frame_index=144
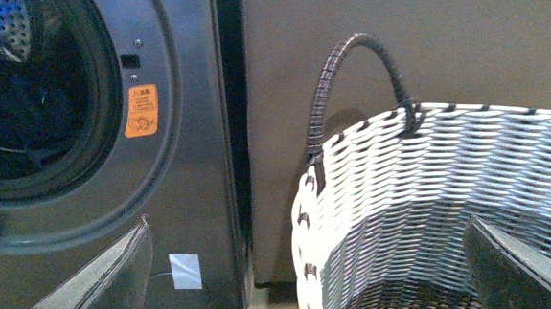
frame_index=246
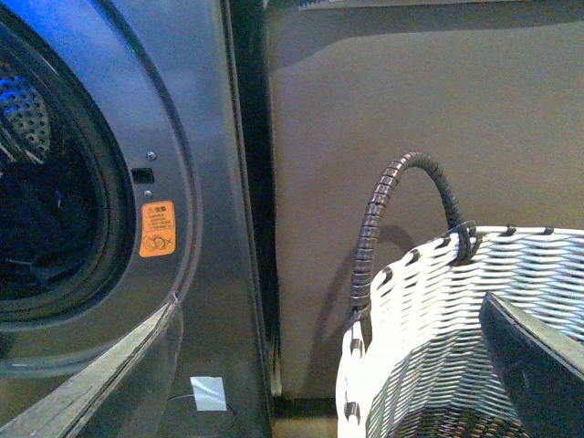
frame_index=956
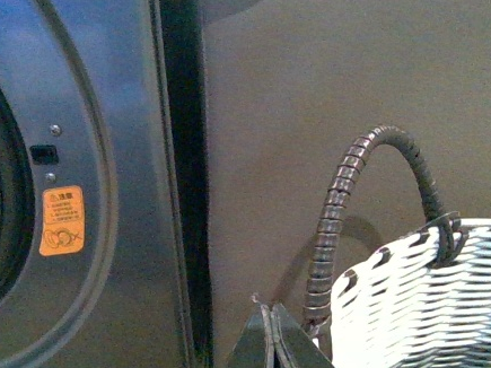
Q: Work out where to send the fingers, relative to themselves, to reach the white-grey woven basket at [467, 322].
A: right by 7.3 inches, down by 7.1 inches, forward by 7.3 inches
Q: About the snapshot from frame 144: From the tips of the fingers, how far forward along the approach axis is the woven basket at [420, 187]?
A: 10.3 inches
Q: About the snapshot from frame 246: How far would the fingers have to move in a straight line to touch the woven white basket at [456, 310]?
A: 11.8 inches
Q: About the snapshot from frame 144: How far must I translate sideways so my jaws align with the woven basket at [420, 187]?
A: right by 6.2 inches
